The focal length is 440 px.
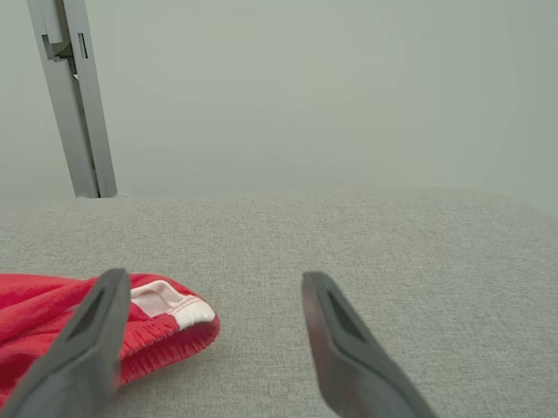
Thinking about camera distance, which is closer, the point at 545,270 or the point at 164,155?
the point at 545,270

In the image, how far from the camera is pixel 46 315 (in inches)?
7.52

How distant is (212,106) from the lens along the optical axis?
0.703 metres

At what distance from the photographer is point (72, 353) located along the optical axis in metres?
0.073

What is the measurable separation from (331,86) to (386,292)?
476 mm

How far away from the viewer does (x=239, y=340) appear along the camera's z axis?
10.02 inches

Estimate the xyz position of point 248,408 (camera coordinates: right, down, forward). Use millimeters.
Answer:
(-15, 102, 214)

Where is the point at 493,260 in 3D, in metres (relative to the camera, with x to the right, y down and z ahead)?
(0.160, 0.040, 0.358)

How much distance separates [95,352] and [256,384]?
168mm

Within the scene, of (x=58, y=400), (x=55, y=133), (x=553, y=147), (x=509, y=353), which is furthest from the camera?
(x=553, y=147)

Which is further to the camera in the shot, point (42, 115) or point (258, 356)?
point (42, 115)

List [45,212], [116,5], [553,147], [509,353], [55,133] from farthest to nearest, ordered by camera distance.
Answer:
[553,147], [55,133], [116,5], [45,212], [509,353]

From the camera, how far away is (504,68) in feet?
2.438

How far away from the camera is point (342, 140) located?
0.759m

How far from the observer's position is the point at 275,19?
66.1 centimetres

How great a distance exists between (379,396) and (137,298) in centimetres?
16.9

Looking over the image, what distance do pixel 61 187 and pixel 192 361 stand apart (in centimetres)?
60.1

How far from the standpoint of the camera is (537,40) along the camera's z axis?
0.730 m

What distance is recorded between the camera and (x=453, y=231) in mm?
398

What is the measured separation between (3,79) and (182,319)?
62.6 centimetres

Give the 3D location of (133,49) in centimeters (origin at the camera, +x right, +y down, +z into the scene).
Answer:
(-21.8, -24.1, 64.7)

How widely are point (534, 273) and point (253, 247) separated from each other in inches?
8.06
